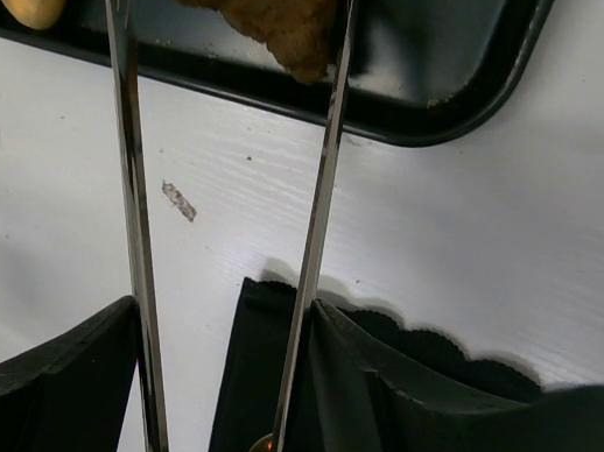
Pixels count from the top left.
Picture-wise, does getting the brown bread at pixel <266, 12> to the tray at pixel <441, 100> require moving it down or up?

Down

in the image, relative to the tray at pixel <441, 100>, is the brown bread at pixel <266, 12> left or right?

Left

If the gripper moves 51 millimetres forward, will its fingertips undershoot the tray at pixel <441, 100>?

Yes

